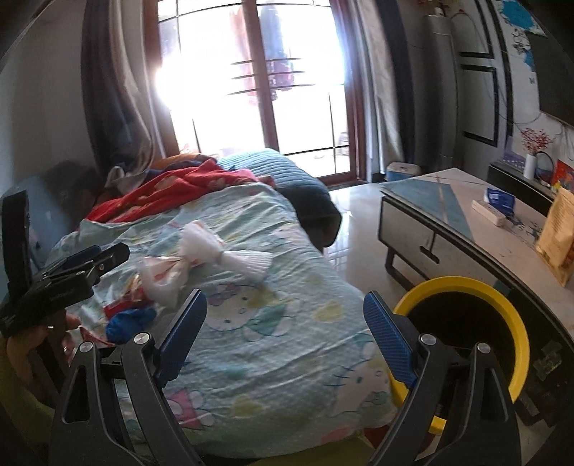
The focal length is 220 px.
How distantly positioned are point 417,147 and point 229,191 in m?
1.950

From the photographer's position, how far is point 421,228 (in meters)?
0.697

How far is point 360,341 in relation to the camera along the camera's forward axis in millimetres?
207

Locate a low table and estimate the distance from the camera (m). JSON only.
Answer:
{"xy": [466, 222], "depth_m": 0.564}

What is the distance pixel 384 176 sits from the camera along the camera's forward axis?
1.901 m

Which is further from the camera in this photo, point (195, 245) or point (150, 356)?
point (195, 245)

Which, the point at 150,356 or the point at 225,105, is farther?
the point at 225,105

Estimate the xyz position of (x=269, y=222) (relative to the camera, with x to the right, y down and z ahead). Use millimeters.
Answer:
(-30, -25, 434)

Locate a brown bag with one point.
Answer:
(556,237)

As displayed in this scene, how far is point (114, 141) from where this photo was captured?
963 millimetres

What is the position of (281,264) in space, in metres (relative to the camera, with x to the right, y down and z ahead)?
(-0.005, 0.043, 0.327)

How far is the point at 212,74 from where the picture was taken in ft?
4.272

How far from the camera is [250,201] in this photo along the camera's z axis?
0.518 meters

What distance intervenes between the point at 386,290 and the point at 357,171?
144.2 centimetres

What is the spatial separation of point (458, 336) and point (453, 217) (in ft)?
1.508

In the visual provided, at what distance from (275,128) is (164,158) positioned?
0.889 metres

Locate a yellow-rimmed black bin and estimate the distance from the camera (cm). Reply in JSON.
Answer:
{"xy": [463, 287], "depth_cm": 28.7}

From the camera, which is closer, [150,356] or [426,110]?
[150,356]

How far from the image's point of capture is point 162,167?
124.0 cm

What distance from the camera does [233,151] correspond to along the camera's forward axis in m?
1.680
